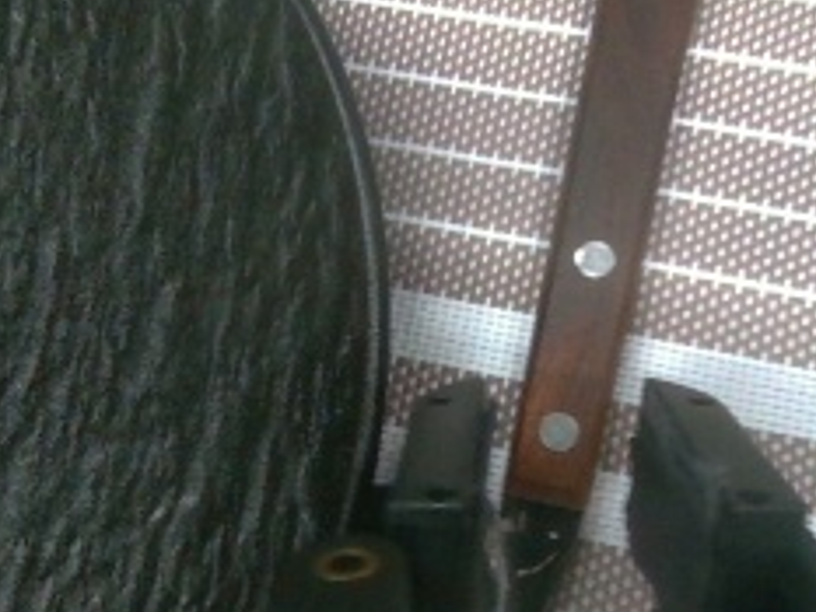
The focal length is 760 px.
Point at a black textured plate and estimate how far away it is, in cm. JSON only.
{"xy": [68, 260], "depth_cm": 12.0}
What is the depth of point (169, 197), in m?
0.116
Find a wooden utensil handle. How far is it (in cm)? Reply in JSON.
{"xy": [607, 141], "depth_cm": 11.9}
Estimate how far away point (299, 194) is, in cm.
10.9
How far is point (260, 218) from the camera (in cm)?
11.1
